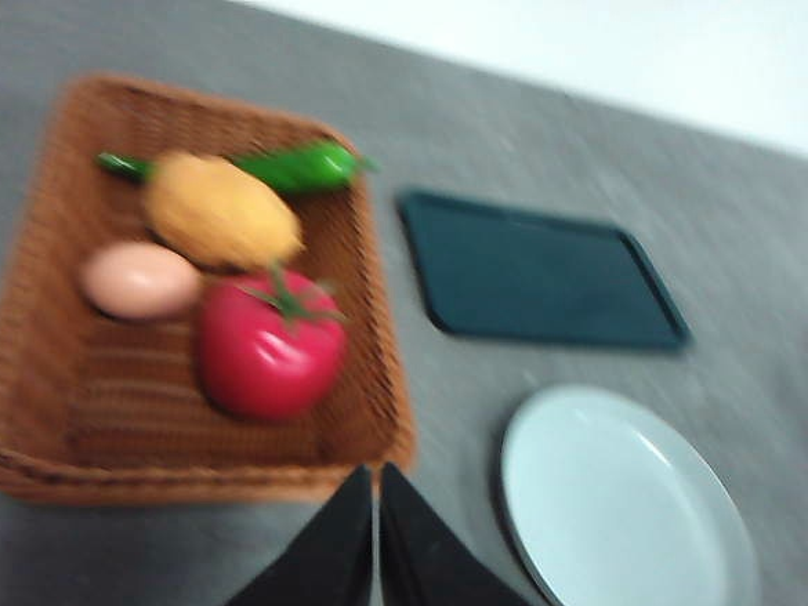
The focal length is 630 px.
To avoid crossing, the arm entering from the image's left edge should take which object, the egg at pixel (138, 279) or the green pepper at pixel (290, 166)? The egg
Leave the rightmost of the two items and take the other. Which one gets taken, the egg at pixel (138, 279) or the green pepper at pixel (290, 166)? The egg
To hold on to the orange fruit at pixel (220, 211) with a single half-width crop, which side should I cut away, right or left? Right
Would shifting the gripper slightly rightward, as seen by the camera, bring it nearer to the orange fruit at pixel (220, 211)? No
